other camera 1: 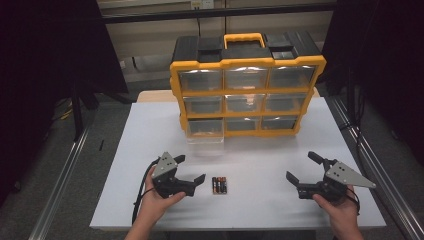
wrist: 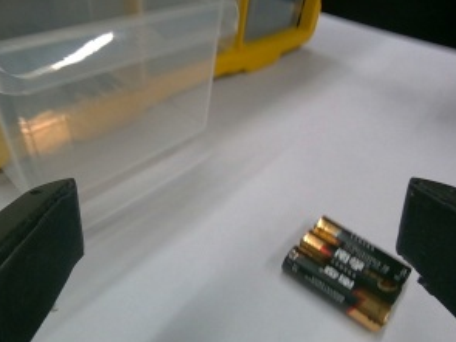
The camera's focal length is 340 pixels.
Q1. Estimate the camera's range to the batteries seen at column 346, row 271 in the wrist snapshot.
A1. Depth: 6.6 in.

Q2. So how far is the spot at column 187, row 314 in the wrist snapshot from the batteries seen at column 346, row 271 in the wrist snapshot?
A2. That's roughly 3.1 in.

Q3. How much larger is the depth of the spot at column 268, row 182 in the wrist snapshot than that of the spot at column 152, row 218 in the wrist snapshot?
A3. Looks like 1.4 in.

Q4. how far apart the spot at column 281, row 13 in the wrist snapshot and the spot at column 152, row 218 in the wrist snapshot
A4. I'd say 11.1 in.

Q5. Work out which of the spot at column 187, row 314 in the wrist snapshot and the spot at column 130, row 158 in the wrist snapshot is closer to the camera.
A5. The nearer one is the spot at column 187, row 314 in the wrist snapshot.

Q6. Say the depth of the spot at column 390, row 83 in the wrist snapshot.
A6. About 14.2 in.

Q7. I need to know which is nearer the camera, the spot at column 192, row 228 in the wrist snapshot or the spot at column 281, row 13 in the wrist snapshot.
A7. Going with the spot at column 192, row 228 in the wrist snapshot.

